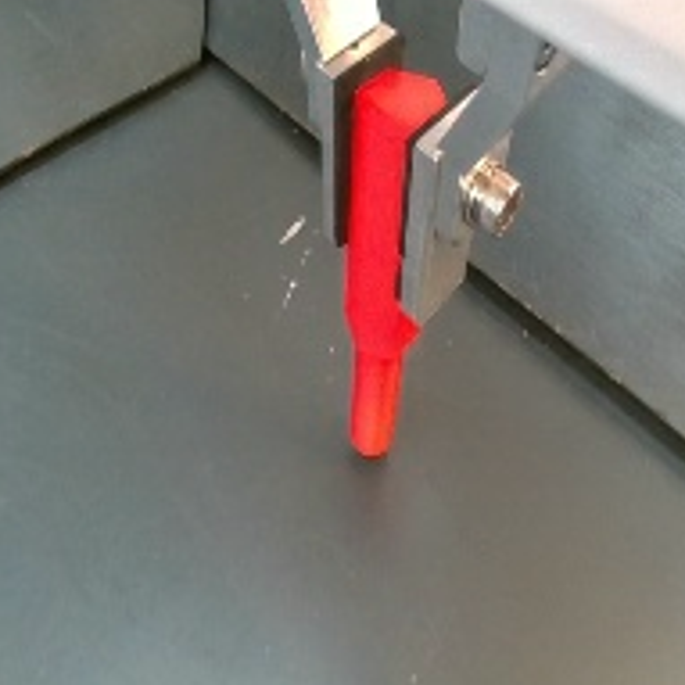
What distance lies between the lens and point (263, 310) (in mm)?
240

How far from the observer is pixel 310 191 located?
281 mm

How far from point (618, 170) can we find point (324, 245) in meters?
0.12

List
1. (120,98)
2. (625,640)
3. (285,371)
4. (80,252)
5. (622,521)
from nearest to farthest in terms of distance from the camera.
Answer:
(625,640), (622,521), (285,371), (80,252), (120,98)

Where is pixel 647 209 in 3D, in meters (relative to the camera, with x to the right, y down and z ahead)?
(0.115, -0.038, 0.210)

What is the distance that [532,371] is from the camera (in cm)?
22.5

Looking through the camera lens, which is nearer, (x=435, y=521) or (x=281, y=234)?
(x=435, y=521)

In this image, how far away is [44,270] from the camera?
0.820ft

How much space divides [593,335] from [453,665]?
0.11m

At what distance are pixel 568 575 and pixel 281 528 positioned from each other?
0.314 ft

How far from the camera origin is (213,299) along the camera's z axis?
24.3cm

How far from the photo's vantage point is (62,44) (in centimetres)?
29.2

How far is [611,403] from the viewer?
0.22 m

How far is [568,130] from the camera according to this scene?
22.6cm

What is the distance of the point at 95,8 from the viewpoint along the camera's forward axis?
0.984 ft

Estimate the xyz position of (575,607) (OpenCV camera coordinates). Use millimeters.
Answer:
(75, 64, 176)

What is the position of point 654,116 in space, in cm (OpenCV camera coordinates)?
(11.9, -6.5, 21.1)

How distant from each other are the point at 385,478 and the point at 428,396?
1.32 inches

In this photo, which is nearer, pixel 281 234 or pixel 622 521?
pixel 622 521

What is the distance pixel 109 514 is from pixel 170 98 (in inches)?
7.79

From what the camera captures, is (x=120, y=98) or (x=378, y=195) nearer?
(x=378, y=195)

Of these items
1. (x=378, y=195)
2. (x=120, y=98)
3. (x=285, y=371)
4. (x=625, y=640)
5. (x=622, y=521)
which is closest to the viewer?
(x=378, y=195)
